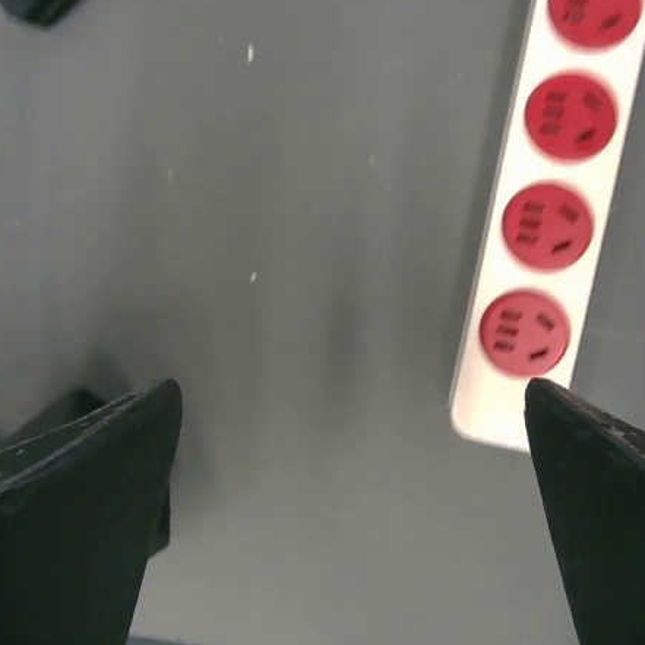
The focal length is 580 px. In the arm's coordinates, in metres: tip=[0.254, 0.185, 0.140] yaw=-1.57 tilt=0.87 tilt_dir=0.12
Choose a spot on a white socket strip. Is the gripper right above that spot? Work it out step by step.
White socket strip: pixel (486, 394)
Where the gripper would land: (393, 352)
Error right in the image: about 0.042 m
Error up in the image: about -0.015 m
Image right, in the arm's axes = (cos(yaw), sin(yaw)) = (cos(-1.57), sin(-1.57)) = (0.001, -1.000)
Image up, in the arm's axes = (-sin(yaw), cos(yaw)) = (1.000, 0.001)
Move = error right * image right + error up * image up = 0.042 * (0.001, -1.000) + (-0.015) * (1.000, 0.001) = (-0.015, -0.042) m
Target = tip + move = (0.254, 0.185) + (-0.015, -0.042) = (0.239, 0.143) m
Distance to move = sqrt((-0.015)^2 + (-0.042)^2) = 0.045 m
Lined up (within 0.02 m)? 0.045 >= 0.02, so no
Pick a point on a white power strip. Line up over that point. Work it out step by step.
White power strip: pixel (593, 3)
Where the gripper would land: (393, 352)
Error right in the image: about 0.082 m
Error up in the image: about 0.144 m
Image right, in the arm's axes = (cos(yaw), sin(yaw)) = (cos(-1.57), sin(-1.57)) = (0.001, -1.000)
Image up, in the arm's axes = (-sin(yaw), cos(yaw)) = (1.000, 0.001)
Move = error right * image right + error up * image up = 0.082 * (0.001, -1.000) + 0.144 * (1.000, 0.001) = (0.144, -0.082) m
Target = tip + move = (0.254, 0.185) + (0.144, -0.082) = (0.398, 0.103) m
Distance to move = sqrt(0.144^2 + (-0.082)^2) = 0.166 m
Lined up to begin with (within 0.02 m)? 0.166 >= 0.02, so no
